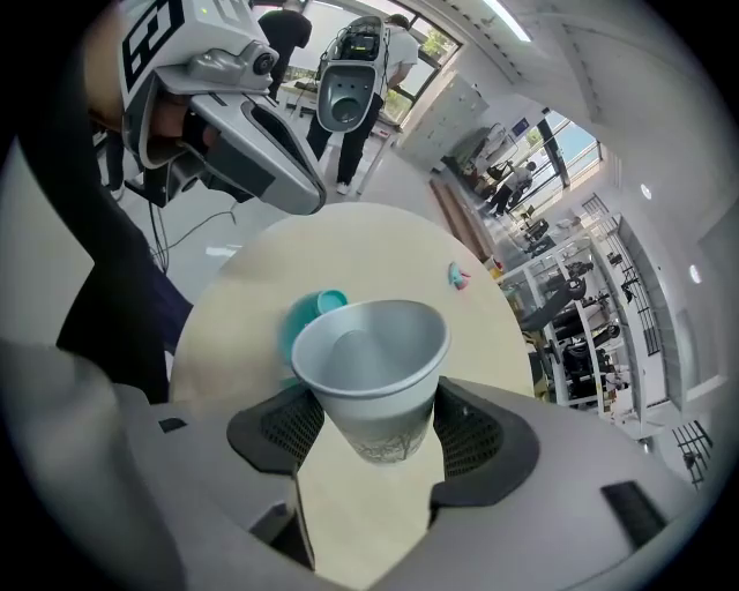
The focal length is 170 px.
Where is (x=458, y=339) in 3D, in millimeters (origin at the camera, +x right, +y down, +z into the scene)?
(193, 108, 387)

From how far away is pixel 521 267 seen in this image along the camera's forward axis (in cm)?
156.4

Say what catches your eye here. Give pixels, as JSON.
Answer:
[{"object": "cup", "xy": [371, 363]}]

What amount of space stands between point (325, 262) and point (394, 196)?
2.199 m

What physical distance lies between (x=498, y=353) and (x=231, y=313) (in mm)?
639

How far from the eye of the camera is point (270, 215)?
1.160m

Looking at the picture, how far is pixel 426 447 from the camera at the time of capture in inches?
9.45

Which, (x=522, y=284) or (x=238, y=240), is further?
(x=522, y=284)

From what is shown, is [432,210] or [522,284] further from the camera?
[432,210]

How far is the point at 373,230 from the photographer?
1.292ft

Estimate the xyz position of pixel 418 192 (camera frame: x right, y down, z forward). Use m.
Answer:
(0.651, -1.654, 2.532)

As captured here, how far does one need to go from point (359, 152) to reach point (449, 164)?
3335 millimetres

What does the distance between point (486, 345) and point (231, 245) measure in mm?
1437

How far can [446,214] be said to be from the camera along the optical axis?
8.407ft

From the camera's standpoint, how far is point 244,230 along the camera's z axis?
3.307 feet

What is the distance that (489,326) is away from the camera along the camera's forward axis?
0.482m

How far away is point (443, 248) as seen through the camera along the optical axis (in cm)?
52.0

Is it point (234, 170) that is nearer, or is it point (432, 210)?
point (234, 170)
